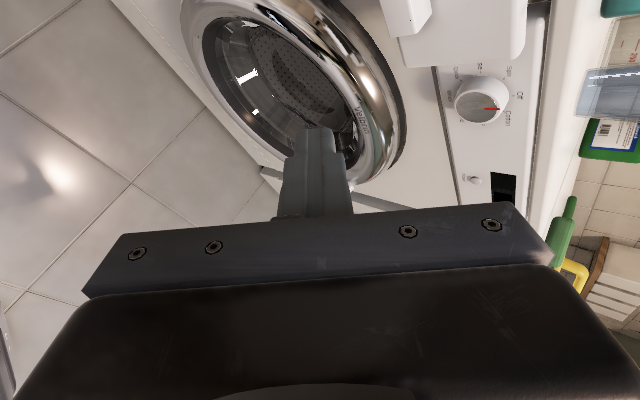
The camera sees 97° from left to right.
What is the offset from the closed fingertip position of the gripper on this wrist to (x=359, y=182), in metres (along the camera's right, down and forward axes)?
(0.082, -0.004, 0.410)

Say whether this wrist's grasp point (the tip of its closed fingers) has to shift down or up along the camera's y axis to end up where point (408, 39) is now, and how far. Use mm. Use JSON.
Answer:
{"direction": "up", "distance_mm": 107}

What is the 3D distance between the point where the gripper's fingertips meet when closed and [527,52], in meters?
0.237

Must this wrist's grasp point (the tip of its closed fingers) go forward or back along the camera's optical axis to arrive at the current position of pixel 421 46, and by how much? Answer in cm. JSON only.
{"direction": "forward", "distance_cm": 8.3}

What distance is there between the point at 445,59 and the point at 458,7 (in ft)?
0.139

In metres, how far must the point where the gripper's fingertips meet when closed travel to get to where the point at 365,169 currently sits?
0.358

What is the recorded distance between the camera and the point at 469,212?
7.5 cm

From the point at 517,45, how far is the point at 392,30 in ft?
0.295

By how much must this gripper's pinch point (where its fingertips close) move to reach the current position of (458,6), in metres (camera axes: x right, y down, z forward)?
(0.102, -0.108, 0.043)

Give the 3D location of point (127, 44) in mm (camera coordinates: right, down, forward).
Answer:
(-471, -381, 693)

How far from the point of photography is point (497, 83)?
0.948 feet

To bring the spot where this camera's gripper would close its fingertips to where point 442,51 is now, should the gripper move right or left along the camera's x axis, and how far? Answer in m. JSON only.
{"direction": "right", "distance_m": 0.105}

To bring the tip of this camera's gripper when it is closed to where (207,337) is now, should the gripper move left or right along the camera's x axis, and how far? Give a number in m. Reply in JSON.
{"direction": "left", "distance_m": 0.019}

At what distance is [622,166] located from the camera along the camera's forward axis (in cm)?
88.2

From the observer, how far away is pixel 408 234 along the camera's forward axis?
7.1 cm

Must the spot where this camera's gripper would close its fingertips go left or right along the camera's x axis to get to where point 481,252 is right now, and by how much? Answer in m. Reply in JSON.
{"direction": "right", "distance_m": 0.039}

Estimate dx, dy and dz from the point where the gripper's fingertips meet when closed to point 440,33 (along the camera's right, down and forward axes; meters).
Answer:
(0.099, -0.101, 0.065)

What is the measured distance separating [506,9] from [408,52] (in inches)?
3.15

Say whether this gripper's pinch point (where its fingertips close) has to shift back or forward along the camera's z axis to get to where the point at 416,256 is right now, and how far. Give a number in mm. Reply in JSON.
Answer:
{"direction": "back", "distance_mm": 95}

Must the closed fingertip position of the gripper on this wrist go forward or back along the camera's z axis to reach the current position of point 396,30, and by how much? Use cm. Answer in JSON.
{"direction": "forward", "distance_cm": 5.6}
